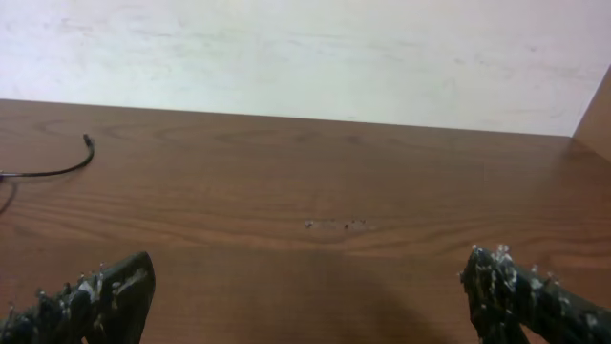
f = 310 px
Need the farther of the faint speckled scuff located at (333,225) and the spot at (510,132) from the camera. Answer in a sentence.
Between the faint speckled scuff located at (333,225) and the spot at (510,132), the more distant from the lens is the spot at (510,132).
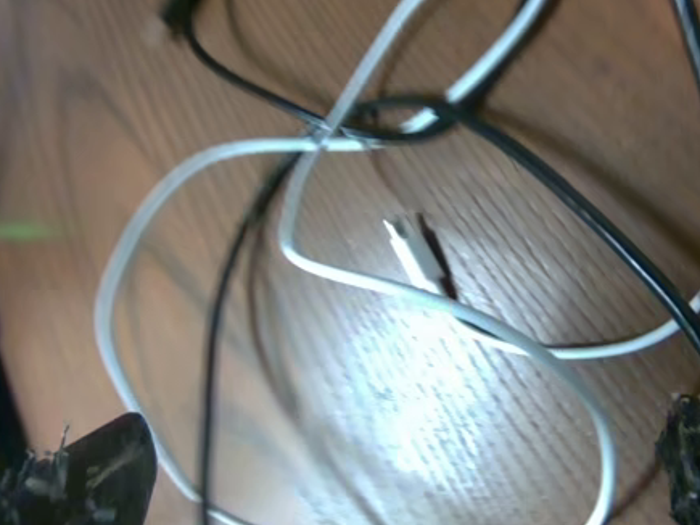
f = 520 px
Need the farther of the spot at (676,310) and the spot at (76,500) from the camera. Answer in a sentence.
Between the spot at (676,310) and the spot at (76,500), the more distant from the lens is the spot at (676,310).
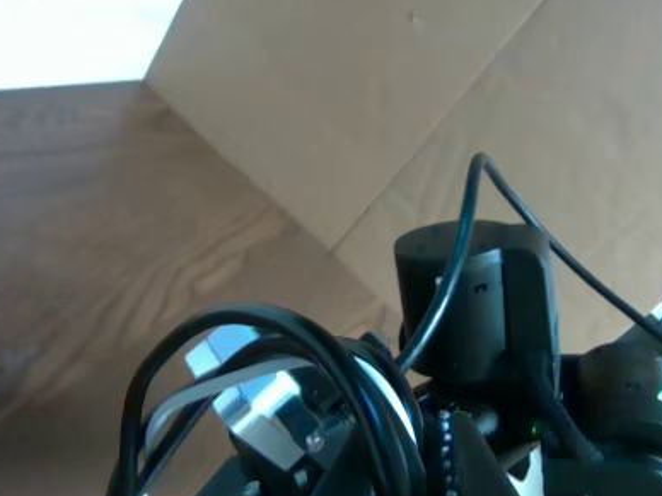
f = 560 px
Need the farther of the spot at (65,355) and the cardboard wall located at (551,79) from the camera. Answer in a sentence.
Between the spot at (65,355) and the cardboard wall located at (551,79), the more distant from the lens is the cardboard wall located at (551,79).
